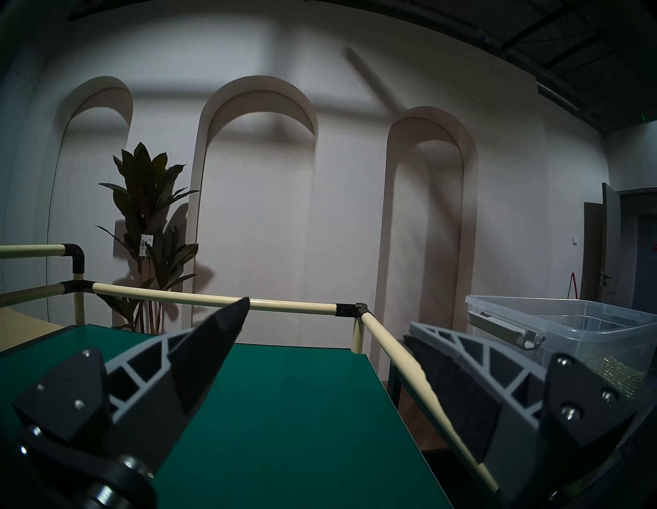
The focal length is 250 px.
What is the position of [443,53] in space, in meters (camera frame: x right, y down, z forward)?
(1.076, -1.813, 1.955)

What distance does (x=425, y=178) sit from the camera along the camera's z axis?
212.8cm

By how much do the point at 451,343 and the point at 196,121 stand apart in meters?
2.00

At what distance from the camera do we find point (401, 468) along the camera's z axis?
27.1 cm

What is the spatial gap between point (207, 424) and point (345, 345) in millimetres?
1614

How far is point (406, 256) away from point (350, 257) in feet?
1.93

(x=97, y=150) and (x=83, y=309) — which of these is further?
(x=97, y=150)

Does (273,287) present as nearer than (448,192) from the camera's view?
Yes

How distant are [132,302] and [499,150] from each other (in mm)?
3084

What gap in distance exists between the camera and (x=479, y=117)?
2017mm

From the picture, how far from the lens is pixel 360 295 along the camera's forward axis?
1828mm

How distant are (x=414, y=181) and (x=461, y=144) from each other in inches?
24.07

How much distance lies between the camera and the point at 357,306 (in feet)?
2.03

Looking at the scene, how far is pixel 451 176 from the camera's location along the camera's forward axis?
217.7 centimetres

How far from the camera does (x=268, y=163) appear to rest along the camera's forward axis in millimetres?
1880

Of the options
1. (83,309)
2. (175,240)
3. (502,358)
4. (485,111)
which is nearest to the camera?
(502,358)

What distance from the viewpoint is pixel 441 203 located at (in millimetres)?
2159

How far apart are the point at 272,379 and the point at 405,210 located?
74.87 inches

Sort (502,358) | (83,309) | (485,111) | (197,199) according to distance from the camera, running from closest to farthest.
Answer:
(502,358), (83,309), (197,199), (485,111)

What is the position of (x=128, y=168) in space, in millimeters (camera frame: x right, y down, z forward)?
(-1068, -457, 1209)

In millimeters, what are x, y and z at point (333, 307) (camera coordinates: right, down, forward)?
(22, 135, 619)

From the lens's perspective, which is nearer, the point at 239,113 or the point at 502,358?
the point at 502,358

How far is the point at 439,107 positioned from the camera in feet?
6.35
